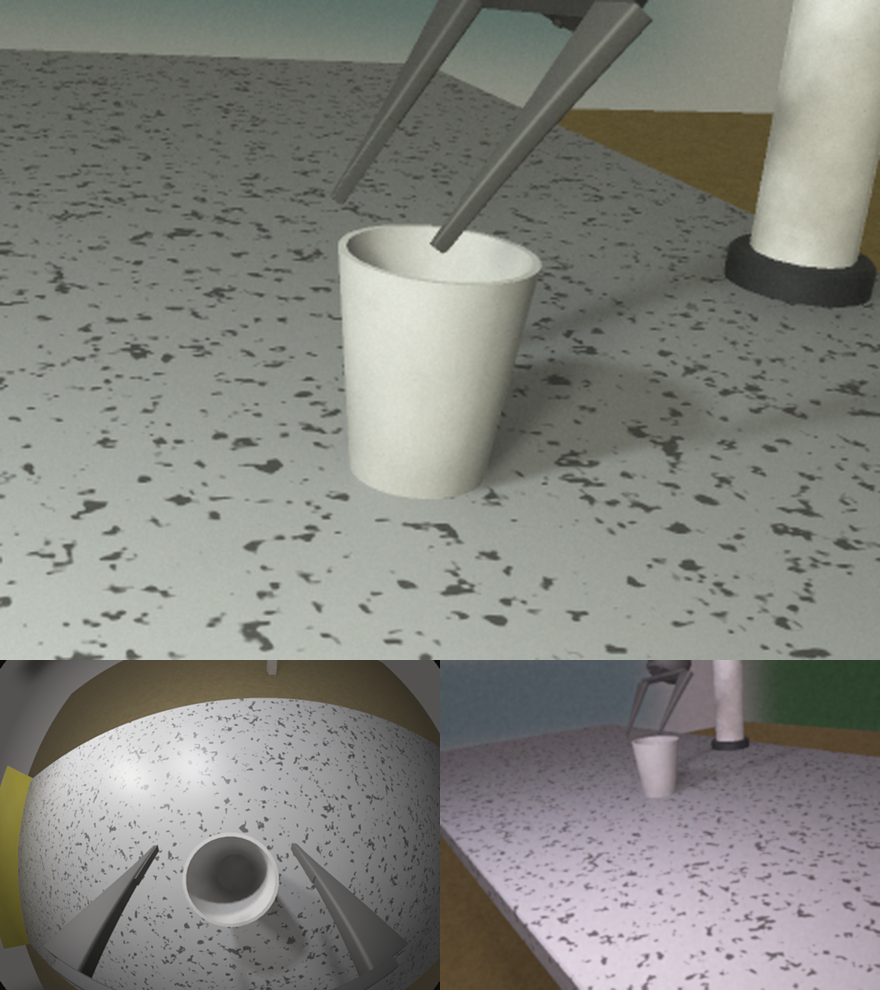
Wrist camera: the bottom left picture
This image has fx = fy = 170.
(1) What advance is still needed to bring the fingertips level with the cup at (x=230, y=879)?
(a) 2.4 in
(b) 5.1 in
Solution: a
